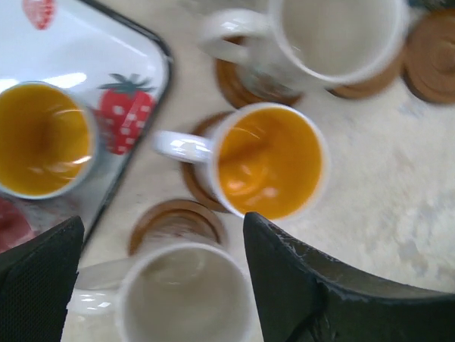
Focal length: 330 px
> Operator question: is the tray at pixel (11, 31) to the gripper's left in this view?
yes
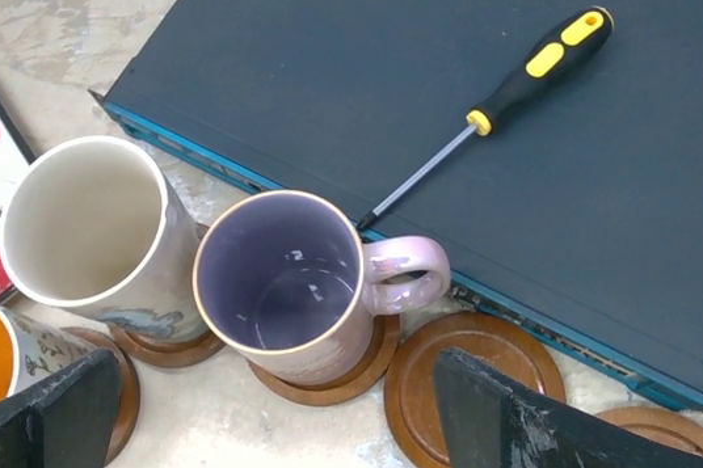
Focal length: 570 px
> Operator question: is the coaster at pixel (489, 337) to the gripper's left in this view?
no
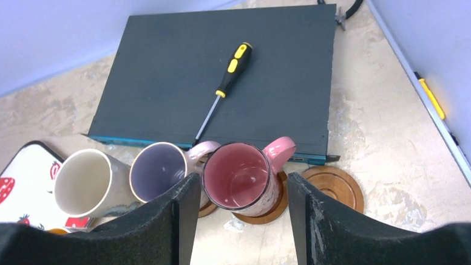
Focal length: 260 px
> Operator question: is the purple-lined cup at pixel (161, 165) to the gripper's left in this view?
yes
